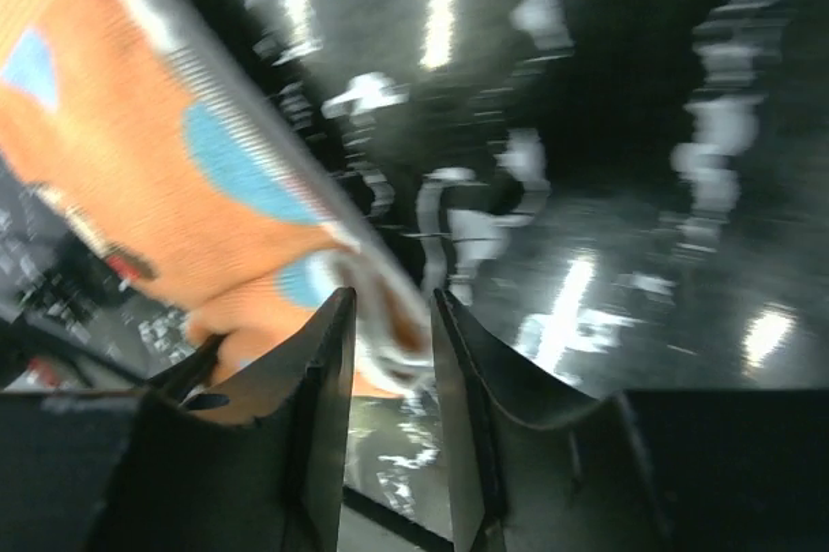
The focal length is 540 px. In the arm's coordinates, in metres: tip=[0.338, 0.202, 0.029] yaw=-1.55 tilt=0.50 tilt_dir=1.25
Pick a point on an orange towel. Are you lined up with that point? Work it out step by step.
Orange towel: at (70, 78)
Going straight down, the gripper lands at: (424, 253)
Gap right in the picture: about -0.111 m
Gap up in the picture: about 0.044 m
Picture right, in the arm's axes = (cos(yaw), sin(yaw)) = (cos(-1.55), sin(-1.55)) = (0.021, -1.000)
Picture up, in the arm's axes = (-sin(yaw), cos(yaw)) = (1.000, 0.021)
Move = gap right * picture right + gap up * picture up = -0.111 * (0.021, -1.000) + 0.044 * (1.000, 0.021) = (0.042, 0.112) m
Goal = tip + move = (0.338, 0.202) + (0.042, 0.112) = (0.380, 0.314) m
Distance to move = sqrt(0.042^2 + 0.112^2) = 0.120 m
Lined up (within 0.02 m)? 0.120 >= 0.02, so no
